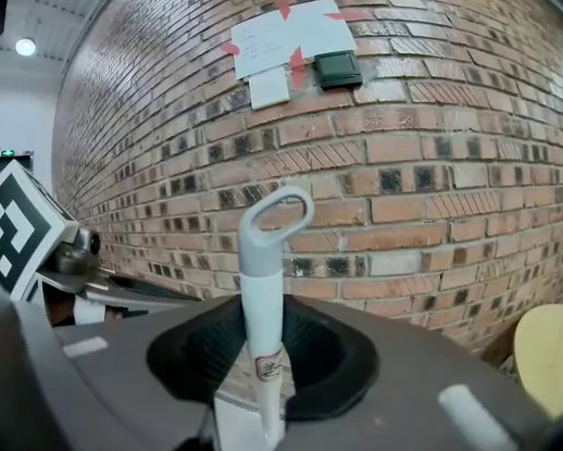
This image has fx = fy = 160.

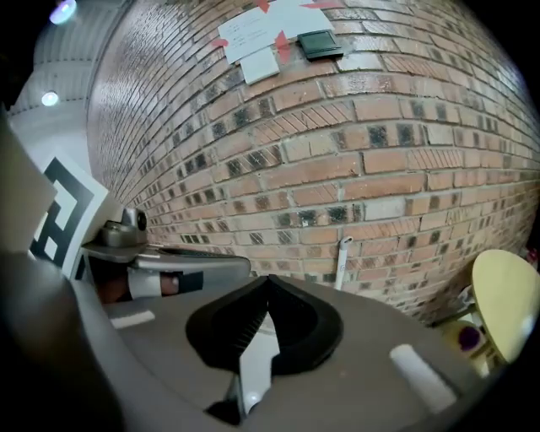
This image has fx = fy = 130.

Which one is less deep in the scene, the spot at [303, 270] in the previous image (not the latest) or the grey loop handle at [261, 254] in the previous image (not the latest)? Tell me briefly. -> The grey loop handle at [261, 254] in the previous image (not the latest).
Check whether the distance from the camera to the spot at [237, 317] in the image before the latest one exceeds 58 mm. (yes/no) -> yes
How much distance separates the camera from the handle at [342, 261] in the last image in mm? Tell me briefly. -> About 340 mm.
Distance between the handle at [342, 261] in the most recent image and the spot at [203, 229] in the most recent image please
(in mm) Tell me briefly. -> The distance is about 532 mm.
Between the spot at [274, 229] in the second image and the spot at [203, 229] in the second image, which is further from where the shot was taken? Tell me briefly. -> The spot at [203, 229] in the second image.
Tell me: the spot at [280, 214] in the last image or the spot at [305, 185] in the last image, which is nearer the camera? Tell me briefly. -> The spot at [305, 185] in the last image is closer to the camera.
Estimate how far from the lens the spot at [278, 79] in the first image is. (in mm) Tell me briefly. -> 295 mm.
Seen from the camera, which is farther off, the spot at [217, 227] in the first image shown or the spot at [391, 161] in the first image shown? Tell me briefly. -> The spot at [217, 227] in the first image shown is the farther one.
